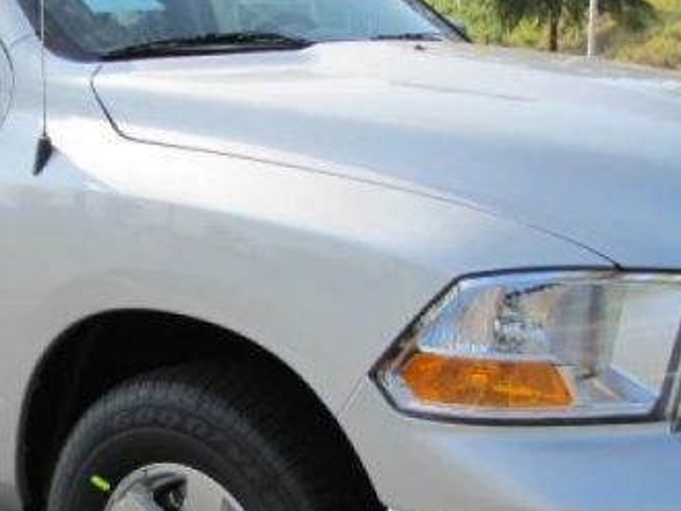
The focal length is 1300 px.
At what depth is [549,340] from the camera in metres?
2.16

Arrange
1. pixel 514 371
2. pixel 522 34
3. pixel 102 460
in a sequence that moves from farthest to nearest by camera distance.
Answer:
1. pixel 522 34
2. pixel 102 460
3. pixel 514 371

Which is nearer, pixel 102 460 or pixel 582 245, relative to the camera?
pixel 582 245

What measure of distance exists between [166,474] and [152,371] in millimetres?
225

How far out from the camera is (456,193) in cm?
227

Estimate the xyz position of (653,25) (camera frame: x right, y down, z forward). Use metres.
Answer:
(10.11, -7.43, 44.66)

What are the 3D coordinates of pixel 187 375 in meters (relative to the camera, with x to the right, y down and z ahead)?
(-0.30, 0.24, 2.56)

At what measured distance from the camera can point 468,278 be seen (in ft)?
7.08

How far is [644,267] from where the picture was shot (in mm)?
2171

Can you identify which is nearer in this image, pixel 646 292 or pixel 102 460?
pixel 646 292

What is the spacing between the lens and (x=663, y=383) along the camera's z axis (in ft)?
7.18

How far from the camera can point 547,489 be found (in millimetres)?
2090

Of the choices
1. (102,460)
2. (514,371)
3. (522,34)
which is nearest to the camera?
(514,371)

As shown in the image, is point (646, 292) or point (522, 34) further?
point (522, 34)

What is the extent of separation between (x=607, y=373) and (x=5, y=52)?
155 centimetres

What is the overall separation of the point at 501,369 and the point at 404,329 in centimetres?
17

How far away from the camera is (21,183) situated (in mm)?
2756

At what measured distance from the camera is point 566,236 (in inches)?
86.0

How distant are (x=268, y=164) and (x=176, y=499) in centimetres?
74

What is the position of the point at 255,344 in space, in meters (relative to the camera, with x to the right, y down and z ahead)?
(-0.16, 0.17, 2.46)

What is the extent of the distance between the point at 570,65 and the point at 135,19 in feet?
3.47

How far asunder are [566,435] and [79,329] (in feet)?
3.63

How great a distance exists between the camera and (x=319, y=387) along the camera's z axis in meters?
2.28
